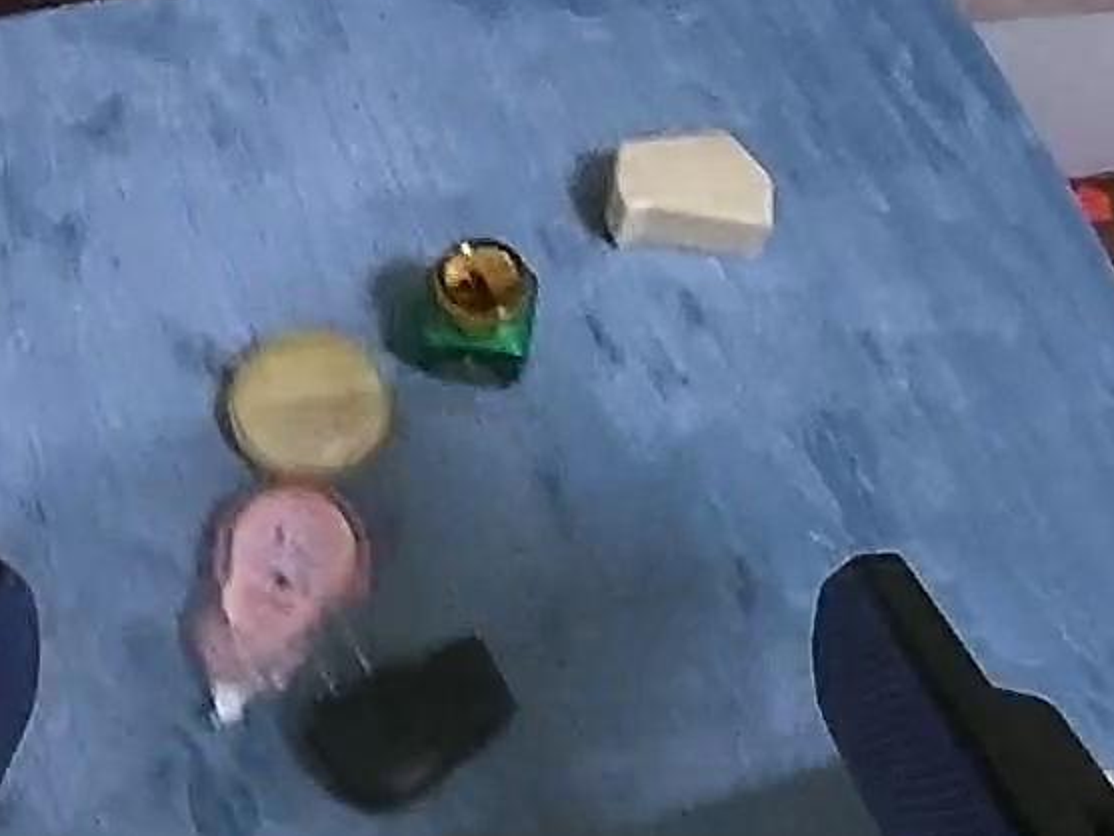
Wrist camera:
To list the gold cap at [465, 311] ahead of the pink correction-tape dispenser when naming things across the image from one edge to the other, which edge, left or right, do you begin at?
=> right
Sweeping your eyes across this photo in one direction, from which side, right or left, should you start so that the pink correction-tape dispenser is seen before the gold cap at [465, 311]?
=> left
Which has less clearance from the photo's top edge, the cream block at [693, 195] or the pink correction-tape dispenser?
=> the cream block
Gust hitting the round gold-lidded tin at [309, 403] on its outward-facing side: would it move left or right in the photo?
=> right
